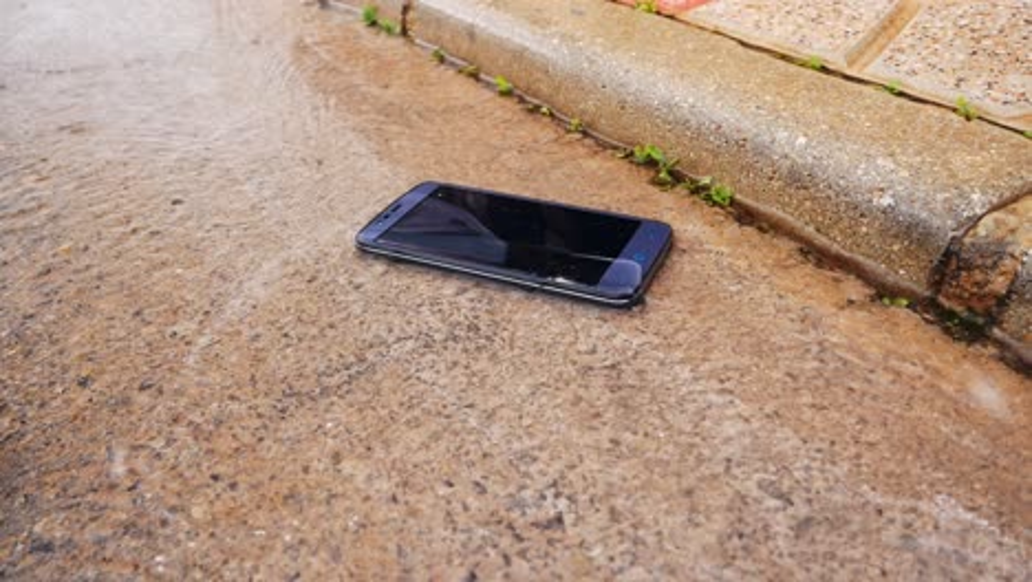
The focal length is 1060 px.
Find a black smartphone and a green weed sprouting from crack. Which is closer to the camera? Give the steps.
Black smartphone: at (521, 241), depth ≈ 50.5 cm
Green weed sprouting from crack: at (678, 177), depth ≈ 58.0 cm
Depths: 50.5 < 58.0
Closer: black smartphone
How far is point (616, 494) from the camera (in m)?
0.398
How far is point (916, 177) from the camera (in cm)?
48.4
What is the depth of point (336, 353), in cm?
46.0
